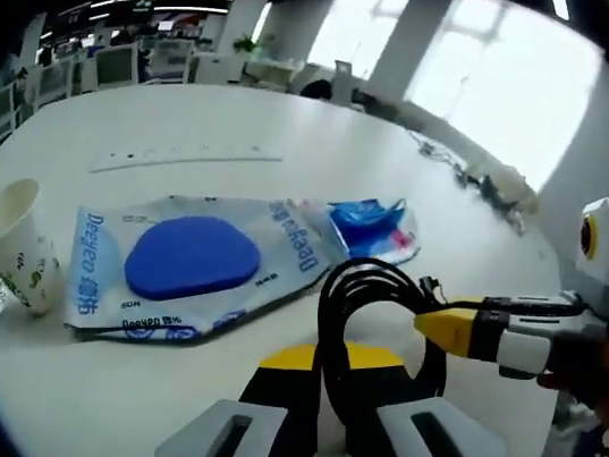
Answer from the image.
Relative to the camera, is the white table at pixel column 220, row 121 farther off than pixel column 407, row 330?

Yes.

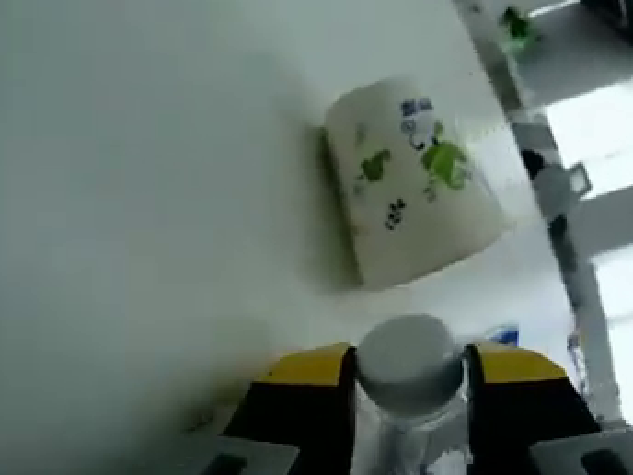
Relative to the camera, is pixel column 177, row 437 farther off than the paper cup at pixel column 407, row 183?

No.

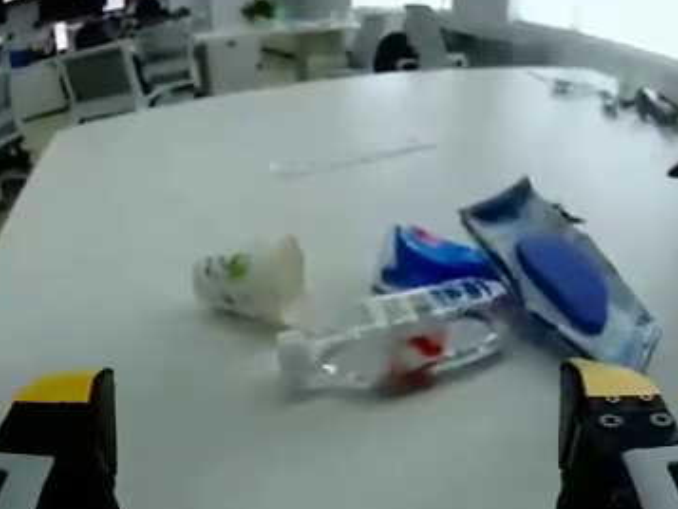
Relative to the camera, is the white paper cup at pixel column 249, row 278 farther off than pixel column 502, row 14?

No.

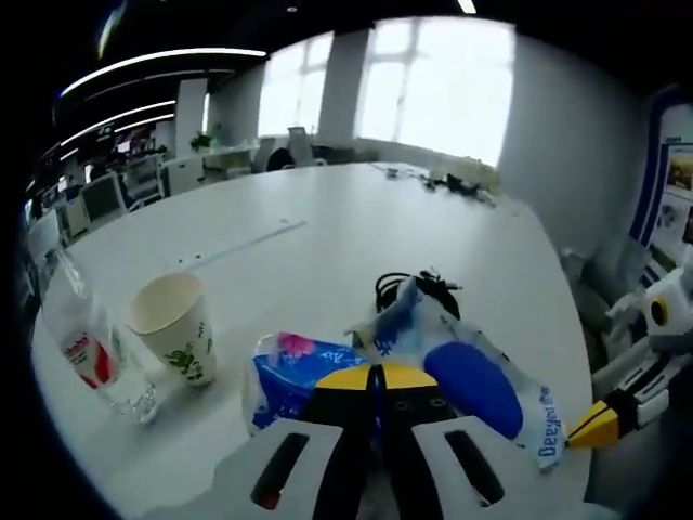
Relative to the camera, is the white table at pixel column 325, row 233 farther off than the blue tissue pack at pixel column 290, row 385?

Yes.

